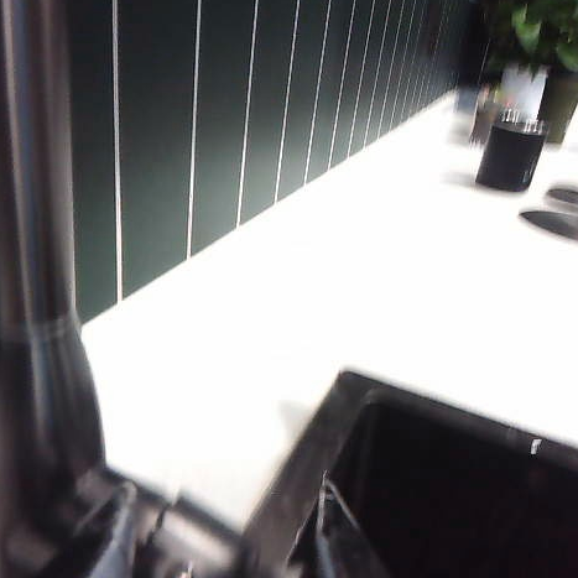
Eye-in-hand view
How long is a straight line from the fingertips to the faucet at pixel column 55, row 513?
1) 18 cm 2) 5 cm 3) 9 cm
3
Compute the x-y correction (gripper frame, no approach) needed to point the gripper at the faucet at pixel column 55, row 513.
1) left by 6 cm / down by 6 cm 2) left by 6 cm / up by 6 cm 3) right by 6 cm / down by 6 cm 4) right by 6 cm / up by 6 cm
1
